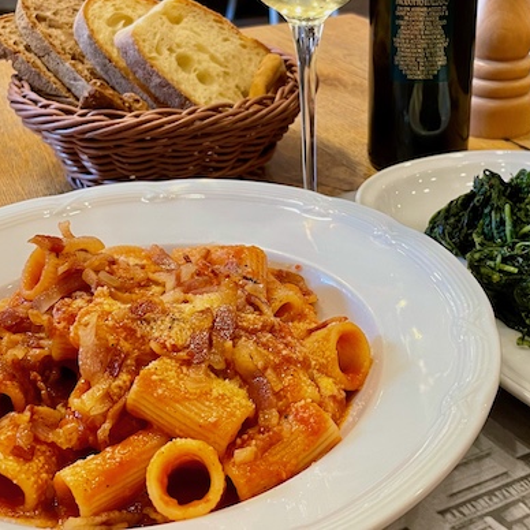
the wicker basket at (x=159, y=135) camera distance (centimetres)	71.6
the bread slice at (x=196, y=56) camera distance (centimetres)	79.9
the spot at (x=518, y=198) camera distance (centimetres)	70.9
the spot at (x=293, y=261) camera distance (centimetres)	65.5
the spot at (x=432, y=179) camera distance (centimetres)	77.1
